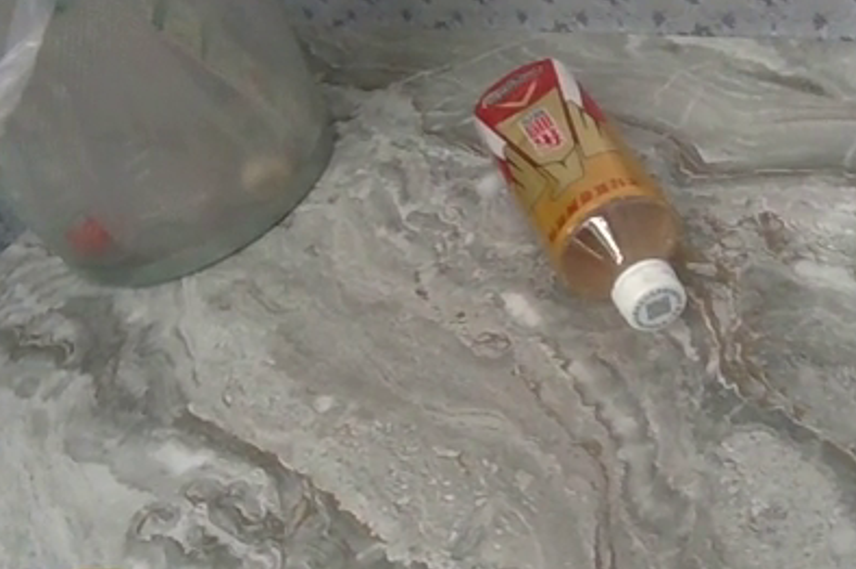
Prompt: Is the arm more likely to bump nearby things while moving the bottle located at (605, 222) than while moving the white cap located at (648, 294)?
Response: Yes.

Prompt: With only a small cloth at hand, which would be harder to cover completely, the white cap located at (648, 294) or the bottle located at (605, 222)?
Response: The bottle.

